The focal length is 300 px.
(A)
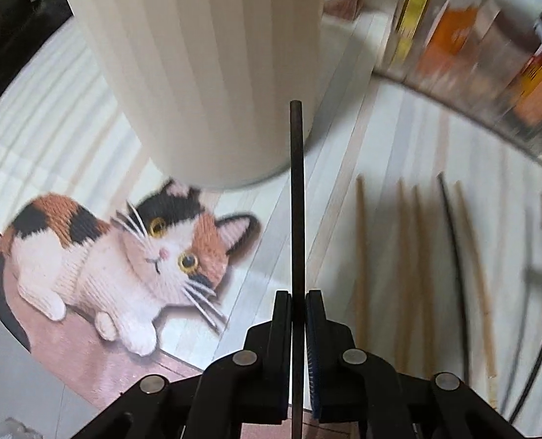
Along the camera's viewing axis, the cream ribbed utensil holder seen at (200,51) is 11.6 cm out.
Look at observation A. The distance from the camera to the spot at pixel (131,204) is 23.0 cm.
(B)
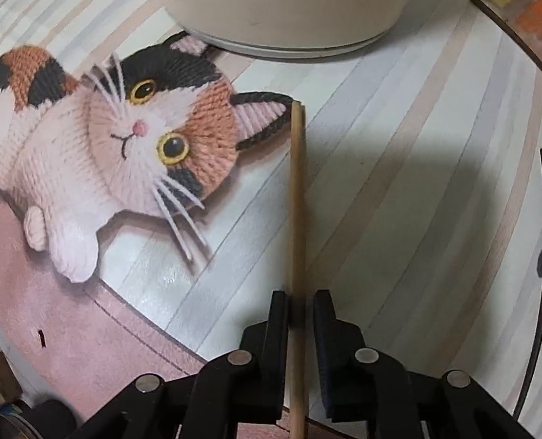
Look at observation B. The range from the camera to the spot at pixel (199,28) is 12.4 cm.
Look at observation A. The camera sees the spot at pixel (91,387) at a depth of 17.9 cm.
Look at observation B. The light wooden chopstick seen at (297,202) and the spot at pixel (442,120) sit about 9.5 cm from each other.
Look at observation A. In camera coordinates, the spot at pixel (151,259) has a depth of 21.4 cm.
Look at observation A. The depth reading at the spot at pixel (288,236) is 22.0 cm.
